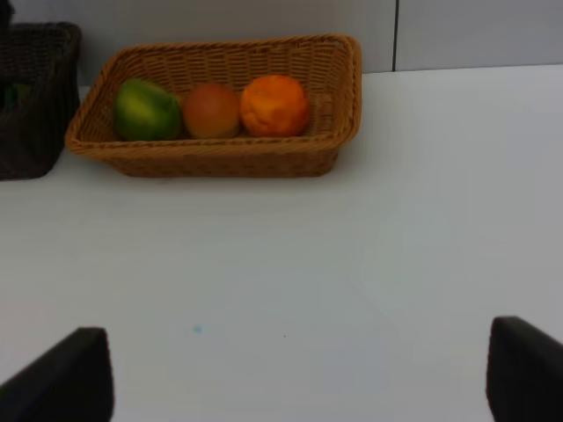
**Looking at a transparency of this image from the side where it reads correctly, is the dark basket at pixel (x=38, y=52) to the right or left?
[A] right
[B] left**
B

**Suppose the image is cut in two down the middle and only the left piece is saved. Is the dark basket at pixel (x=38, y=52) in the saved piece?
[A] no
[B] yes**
B

